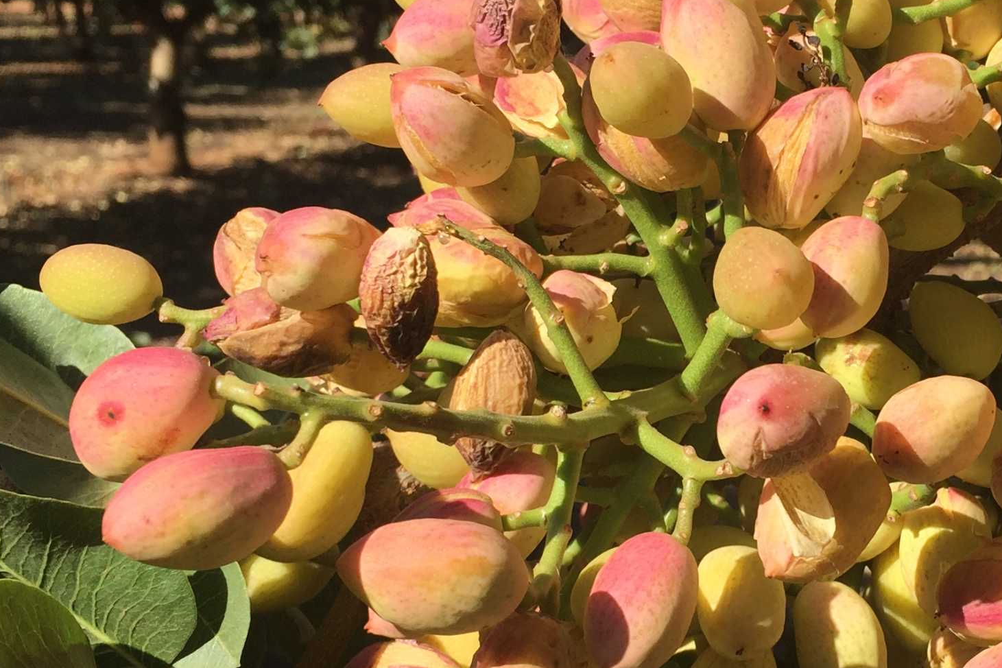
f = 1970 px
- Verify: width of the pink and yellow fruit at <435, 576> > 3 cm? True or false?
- False
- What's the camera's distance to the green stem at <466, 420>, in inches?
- 9.7 in
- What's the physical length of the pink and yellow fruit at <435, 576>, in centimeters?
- 2.3 cm
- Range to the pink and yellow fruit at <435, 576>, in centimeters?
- 24.0 cm
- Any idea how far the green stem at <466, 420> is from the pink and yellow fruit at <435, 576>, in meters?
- 0.020 m
